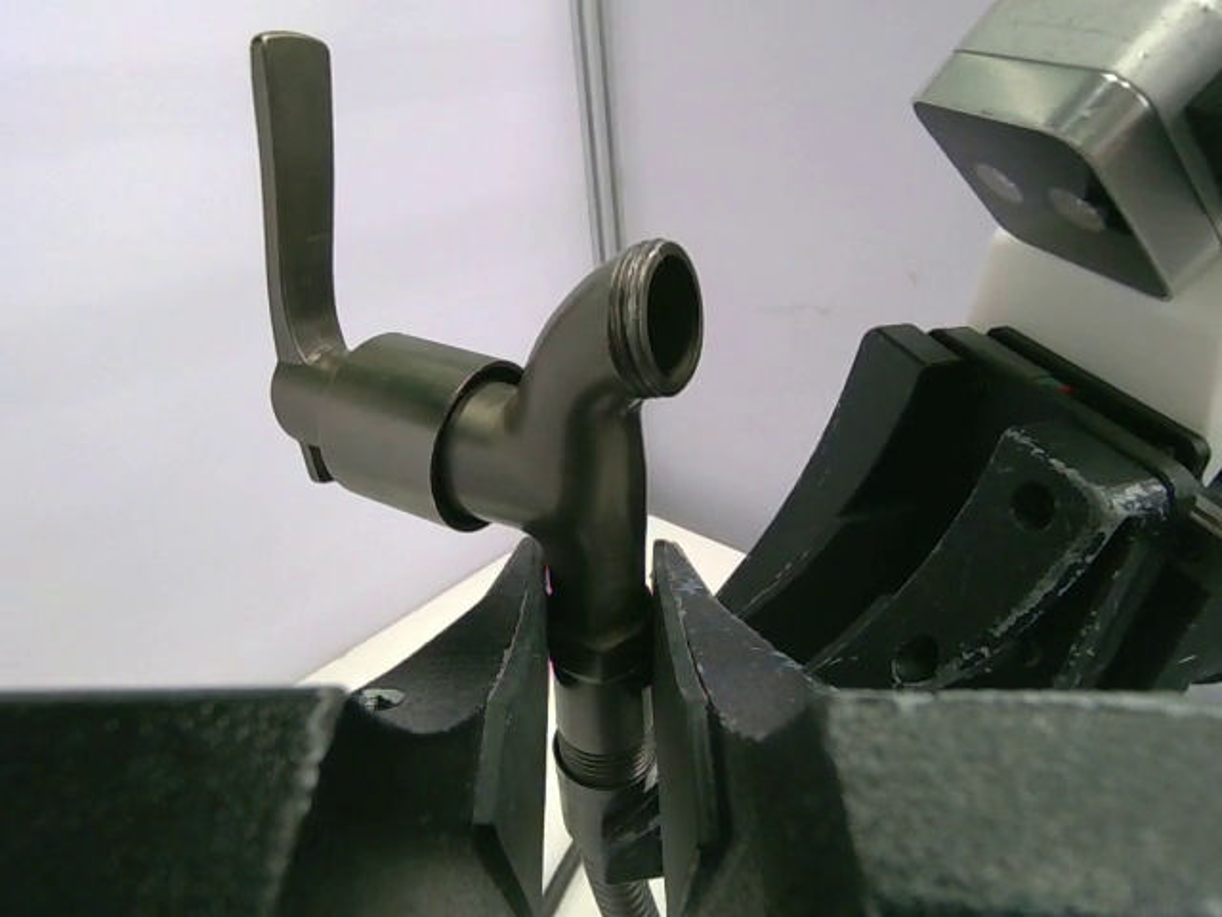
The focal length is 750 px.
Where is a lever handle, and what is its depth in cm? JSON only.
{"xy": [291, 65], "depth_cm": 11.1}
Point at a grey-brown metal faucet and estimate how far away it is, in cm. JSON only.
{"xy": [455, 438], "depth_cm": 11.4}
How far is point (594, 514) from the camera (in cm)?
10.9
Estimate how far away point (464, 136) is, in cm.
72.7
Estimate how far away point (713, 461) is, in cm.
93.8
